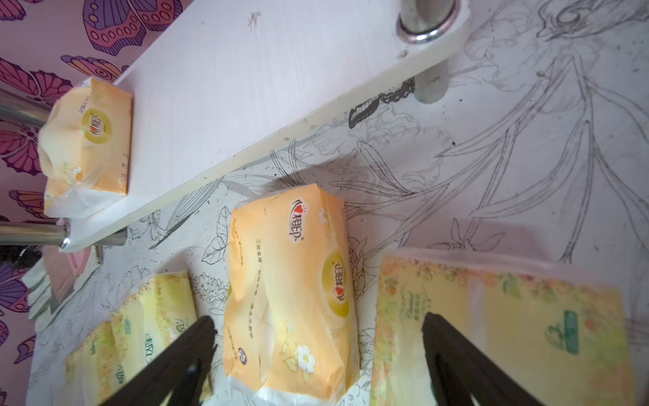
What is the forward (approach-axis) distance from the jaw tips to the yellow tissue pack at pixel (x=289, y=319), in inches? 1.7
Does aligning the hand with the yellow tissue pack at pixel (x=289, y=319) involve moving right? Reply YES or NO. NO
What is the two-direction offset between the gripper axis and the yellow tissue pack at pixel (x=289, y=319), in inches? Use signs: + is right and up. [-0.8, -2.0]
